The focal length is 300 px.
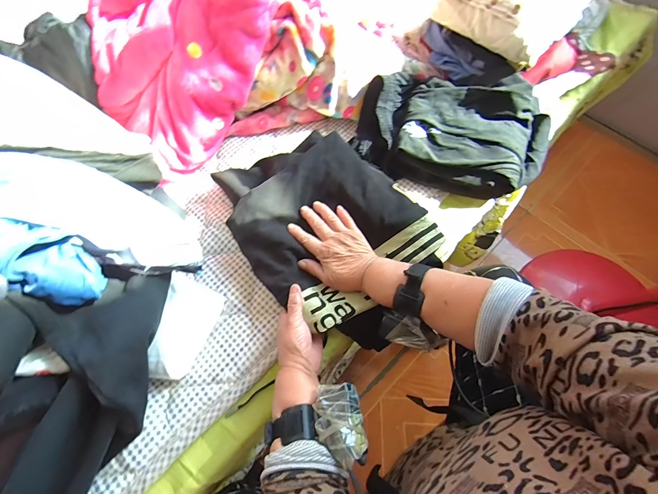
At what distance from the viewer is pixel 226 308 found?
462mm

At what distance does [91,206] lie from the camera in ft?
1.212

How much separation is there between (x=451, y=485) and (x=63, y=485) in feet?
1.336

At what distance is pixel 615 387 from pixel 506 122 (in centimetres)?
44.4

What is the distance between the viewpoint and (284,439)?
12.45 inches

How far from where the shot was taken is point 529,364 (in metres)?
0.270

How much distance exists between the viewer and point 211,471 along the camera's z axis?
39.4 cm

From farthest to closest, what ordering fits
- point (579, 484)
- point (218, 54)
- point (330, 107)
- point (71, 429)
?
point (330, 107) > point (218, 54) > point (71, 429) > point (579, 484)

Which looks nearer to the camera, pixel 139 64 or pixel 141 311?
pixel 141 311

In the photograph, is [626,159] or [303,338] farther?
[626,159]

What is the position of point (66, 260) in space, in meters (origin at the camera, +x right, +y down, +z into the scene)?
(-0.306, 0.016, 0.349)

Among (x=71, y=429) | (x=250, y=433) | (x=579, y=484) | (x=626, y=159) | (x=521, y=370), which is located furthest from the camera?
(x=626, y=159)

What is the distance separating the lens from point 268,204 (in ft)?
1.486

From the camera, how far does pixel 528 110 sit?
505 mm

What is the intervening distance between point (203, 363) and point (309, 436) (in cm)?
20.4

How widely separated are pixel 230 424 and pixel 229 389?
45mm

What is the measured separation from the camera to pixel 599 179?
1006mm

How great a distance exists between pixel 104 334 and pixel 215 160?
0.358m

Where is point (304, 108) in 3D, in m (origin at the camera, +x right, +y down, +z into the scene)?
(-0.047, -0.266, 0.576)

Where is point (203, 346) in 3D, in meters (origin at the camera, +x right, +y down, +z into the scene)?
(-0.185, 0.146, 0.443)

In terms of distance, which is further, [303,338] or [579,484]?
[303,338]

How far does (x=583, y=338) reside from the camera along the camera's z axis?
0.242m

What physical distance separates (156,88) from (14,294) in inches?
13.95
